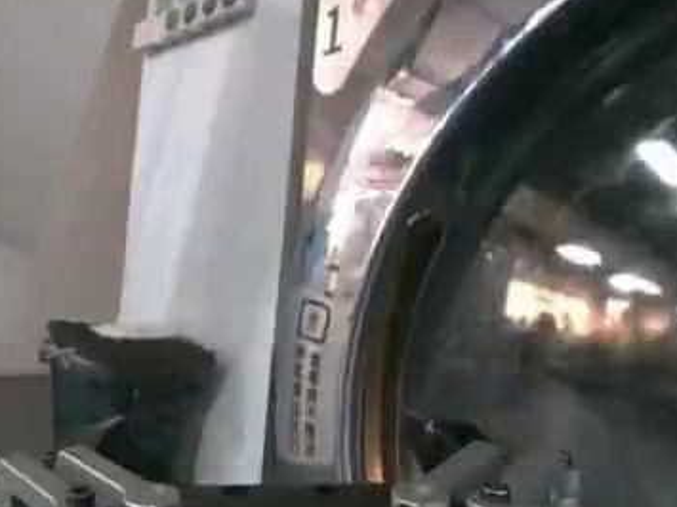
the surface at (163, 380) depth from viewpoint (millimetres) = 1578
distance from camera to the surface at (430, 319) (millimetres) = 369
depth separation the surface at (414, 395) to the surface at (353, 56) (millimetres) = 79
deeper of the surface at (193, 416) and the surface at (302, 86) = surface at (193, 416)
